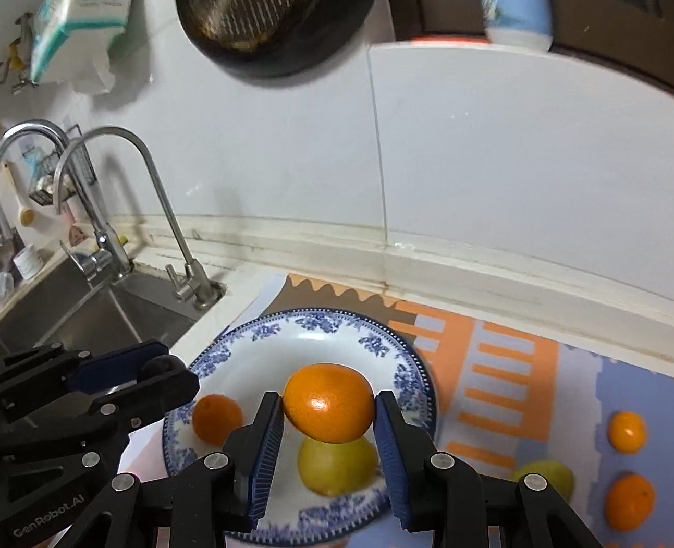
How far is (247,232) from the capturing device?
16.40 inches

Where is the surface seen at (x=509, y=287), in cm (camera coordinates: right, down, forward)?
(16.4, 0.8, 27.4)

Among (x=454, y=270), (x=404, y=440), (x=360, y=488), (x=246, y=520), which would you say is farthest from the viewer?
(x=454, y=270)

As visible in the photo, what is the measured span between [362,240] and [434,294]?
0.096 meters

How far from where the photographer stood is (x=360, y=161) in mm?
296

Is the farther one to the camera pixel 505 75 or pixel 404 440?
pixel 505 75

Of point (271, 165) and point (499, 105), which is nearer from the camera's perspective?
point (499, 105)

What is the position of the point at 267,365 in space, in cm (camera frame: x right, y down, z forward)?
(-6.2, 8.0, 27.1)

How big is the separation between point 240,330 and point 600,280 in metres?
0.356

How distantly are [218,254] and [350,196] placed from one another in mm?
241

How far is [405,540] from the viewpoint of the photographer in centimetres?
14.1

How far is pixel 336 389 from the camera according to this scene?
109mm

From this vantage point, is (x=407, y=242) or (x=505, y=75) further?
(x=407, y=242)

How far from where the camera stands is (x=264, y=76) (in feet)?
0.890

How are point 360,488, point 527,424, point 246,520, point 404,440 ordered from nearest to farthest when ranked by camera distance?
1. point 246,520
2. point 404,440
3. point 360,488
4. point 527,424

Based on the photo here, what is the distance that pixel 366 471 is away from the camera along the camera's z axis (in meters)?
0.158

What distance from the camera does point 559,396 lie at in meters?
0.202

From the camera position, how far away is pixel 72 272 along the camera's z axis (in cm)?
60.2

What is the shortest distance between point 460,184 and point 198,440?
30.5 centimetres

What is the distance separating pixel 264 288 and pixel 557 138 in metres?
0.342

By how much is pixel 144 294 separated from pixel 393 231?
0.391m

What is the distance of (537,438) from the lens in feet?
0.591

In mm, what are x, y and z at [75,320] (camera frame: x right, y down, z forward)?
(-463, 67, 427)
